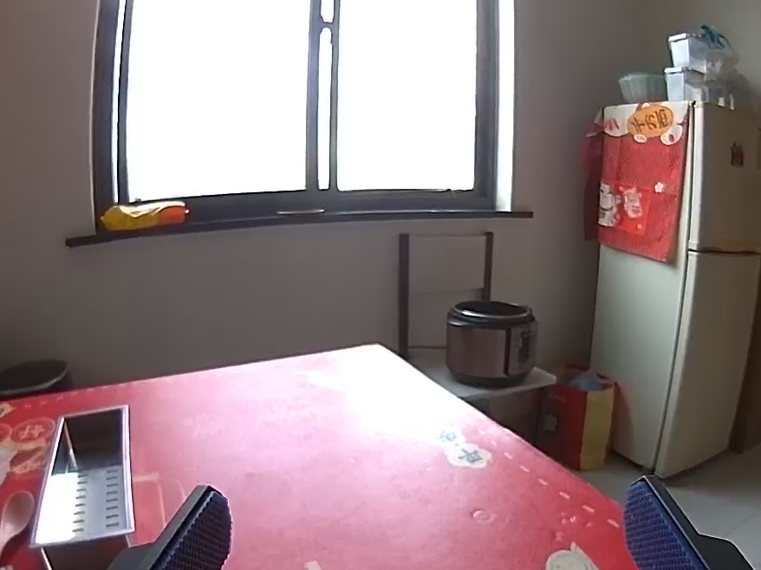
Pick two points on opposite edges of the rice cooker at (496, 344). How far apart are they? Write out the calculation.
Physical span ≈ 26.7 cm
Edges: (446, 344), (536, 344)
Span in the image = 536 − 446 = 90 px
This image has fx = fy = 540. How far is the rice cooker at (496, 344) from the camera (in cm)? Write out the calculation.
Depth = focal length × physical span / span in the image = 540 × 26.7 / 90 = 160.2 cm
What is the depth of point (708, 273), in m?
1.614
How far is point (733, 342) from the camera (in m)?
1.799
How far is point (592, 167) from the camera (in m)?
1.900
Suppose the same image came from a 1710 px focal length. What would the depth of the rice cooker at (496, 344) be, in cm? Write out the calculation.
Depth = focal length × physical span / span in the image = 1710 × 26.7 / 90 = 507.3 cm
